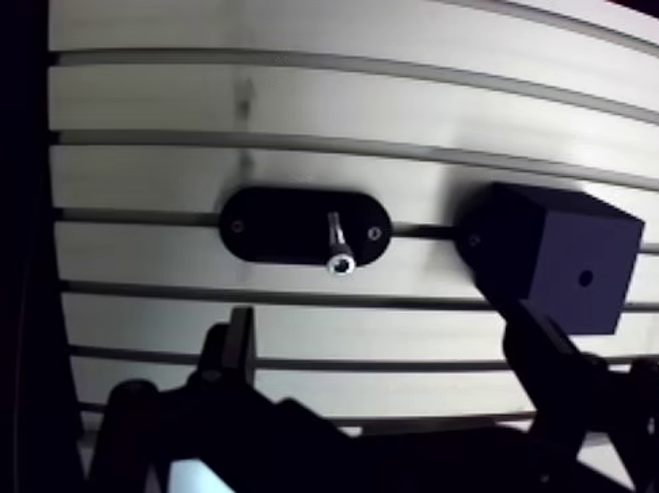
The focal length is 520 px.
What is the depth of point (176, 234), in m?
0.320
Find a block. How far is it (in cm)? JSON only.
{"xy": [552, 255], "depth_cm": 25.8}
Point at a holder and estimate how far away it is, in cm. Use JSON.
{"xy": [274, 224], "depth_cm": 30.6}
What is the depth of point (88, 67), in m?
0.281
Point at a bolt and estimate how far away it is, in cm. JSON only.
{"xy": [336, 247], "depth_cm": 27.5}
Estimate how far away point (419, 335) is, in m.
0.351
